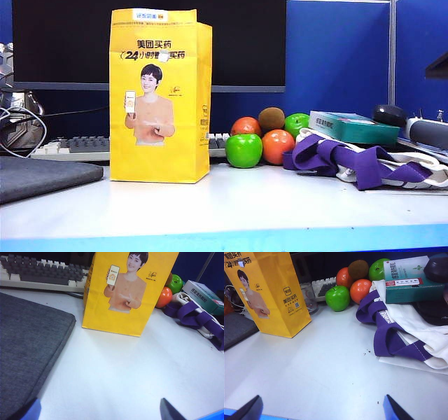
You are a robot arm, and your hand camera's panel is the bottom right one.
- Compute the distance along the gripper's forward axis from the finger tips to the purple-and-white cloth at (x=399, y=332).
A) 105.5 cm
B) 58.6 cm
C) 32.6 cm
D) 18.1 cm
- D
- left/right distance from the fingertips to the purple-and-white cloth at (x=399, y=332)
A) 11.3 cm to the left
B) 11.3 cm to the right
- B
